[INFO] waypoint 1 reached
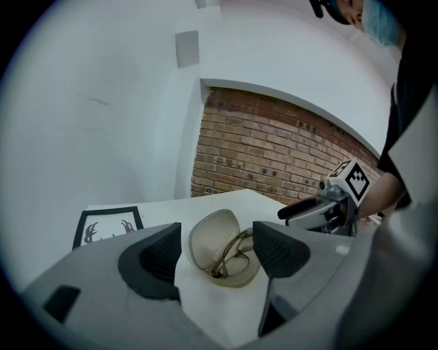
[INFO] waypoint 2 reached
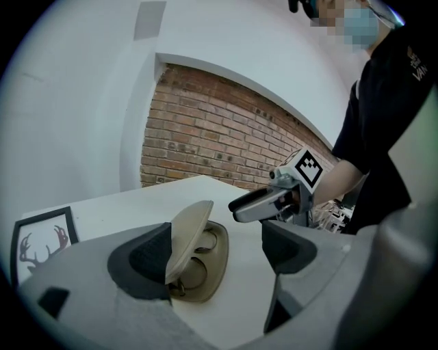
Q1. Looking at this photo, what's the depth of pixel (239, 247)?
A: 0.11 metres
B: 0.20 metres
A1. B: 0.20 metres

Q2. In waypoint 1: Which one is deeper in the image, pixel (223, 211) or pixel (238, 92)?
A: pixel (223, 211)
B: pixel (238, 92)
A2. B: pixel (238, 92)

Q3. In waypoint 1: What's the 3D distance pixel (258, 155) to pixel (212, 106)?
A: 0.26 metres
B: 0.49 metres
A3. B: 0.49 metres

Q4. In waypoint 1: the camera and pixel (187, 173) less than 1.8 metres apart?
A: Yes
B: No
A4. A: Yes

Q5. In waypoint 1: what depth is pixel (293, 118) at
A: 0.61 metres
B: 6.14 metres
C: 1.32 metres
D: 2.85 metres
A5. A: 0.61 metres

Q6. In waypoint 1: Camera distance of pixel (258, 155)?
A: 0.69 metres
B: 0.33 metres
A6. A: 0.69 metres

